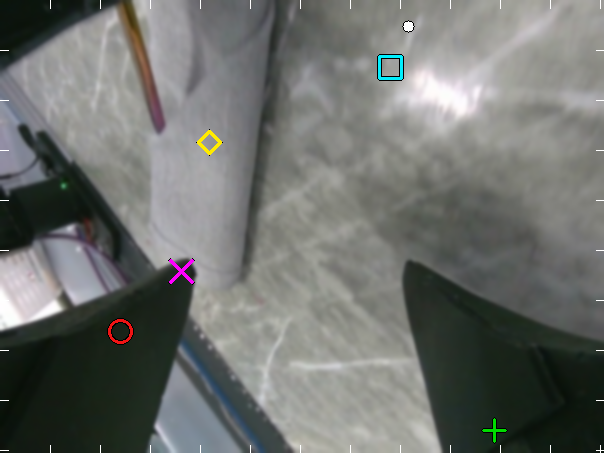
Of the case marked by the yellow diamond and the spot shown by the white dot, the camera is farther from the case marked by the yellow diamond.
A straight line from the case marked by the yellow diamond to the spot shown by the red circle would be 126 mm long.
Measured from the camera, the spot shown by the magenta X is 138 mm away.
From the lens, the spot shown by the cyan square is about 137 mm away.
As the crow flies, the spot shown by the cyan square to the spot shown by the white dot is 15 mm.
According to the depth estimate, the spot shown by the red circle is 94 mm from the camera.
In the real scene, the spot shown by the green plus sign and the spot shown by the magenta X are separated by 109 mm, point to point.
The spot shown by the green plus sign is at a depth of 77 mm.
